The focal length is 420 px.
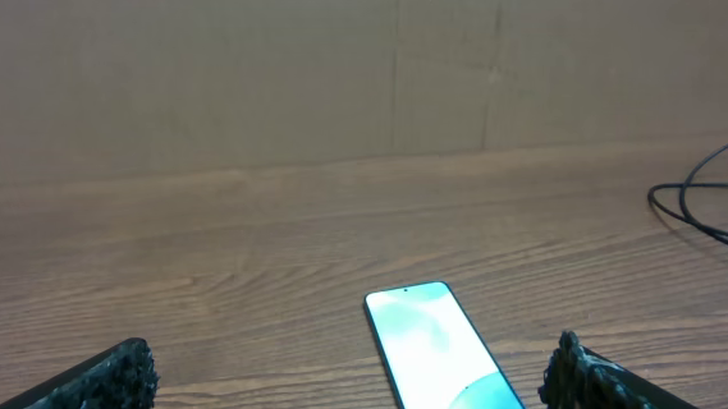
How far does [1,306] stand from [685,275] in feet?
2.021

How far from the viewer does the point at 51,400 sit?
0.213 ft

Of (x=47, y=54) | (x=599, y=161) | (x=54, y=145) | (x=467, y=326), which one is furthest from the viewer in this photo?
(x=599, y=161)

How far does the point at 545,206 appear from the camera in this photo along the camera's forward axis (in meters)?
0.501

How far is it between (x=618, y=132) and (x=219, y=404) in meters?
0.704

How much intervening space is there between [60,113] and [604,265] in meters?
0.665

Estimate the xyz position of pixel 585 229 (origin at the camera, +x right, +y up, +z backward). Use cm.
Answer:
(24.1, -2.7, -45.4)

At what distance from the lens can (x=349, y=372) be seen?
0.291 metres

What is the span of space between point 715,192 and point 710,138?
9.15 inches

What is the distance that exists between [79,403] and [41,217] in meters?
0.538

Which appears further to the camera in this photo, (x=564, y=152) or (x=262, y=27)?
(x=564, y=152)

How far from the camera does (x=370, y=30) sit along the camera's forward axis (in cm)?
55.4

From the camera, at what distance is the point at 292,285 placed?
0.375 meters

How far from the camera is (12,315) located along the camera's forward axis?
343 millimetres

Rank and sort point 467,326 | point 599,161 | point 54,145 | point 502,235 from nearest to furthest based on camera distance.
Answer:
point 467,326
point 502,235
point 54,145
point 599,161

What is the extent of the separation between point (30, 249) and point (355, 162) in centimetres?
40.5

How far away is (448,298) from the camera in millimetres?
344

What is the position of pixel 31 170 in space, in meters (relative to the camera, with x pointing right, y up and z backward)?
(-0.457, 0.047, -0.561)

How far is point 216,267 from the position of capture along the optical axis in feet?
1.310

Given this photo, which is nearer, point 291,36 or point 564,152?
point 291,36

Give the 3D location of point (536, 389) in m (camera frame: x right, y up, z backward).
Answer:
(0.117, -0.125, -0.278)

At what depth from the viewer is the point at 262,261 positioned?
0.407m

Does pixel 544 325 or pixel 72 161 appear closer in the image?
pixel 544 325
